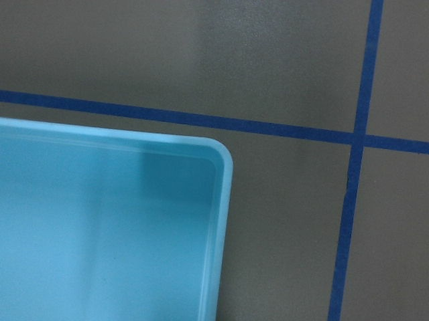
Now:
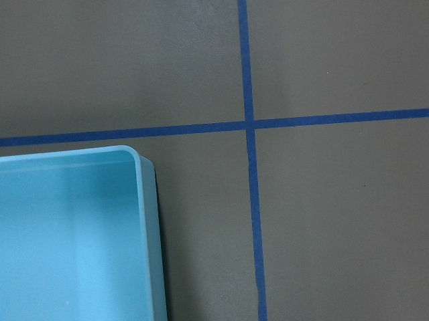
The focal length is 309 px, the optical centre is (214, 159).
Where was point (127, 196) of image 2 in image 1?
[174, 202]
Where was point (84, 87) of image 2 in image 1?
[147, 48]
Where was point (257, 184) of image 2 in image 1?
[352, 221]
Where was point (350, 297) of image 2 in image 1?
out of view
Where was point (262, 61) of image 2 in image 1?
[392, 57]
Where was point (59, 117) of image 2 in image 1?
[107, 80]
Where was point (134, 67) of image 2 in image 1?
[218, 33]
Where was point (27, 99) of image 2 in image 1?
[71, 50]
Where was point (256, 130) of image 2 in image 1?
[365, 148]
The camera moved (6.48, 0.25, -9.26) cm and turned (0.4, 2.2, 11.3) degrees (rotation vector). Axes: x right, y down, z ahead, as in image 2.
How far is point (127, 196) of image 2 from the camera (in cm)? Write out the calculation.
Same point in image 1: (174, 202)
Lens distortion: small
Corrected for the turn = (174, 202) rotated by (-0.4, -2.2, -11.3) degrees = (171, 213)
Disparity in x = 171 - 127 = 44 px
Pixels from centre = 171 - 214 = -43 px
Depth = (focal length · move right - pixels from centre · move ahead) / disparity = (309 · 6.48 - (-43) · (-9.26)) / 44 = (2002.32 - 398.18) / 44 = 1604.14 / 44 = 36.5 cm
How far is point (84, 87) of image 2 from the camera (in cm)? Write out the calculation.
Same point in image 1: (147, 48)
Lens distortion: small
Corrected for the turn = (147, 48) rotated by (-0.4, -2.2, -11.3) degrees = (114, 66)
Disparity in x = 114 - 84 = 30 px
Pixels from centre = 114 - 214 = -100 px
Depth = (focal length · move right - pixels from centre · move ahead) / disparity = (309 · 6.48 - (-100) · (-9.26)) / 30 = (2002.32 - 926) / 30 = 1076.32 / 30 = 35.9 cm
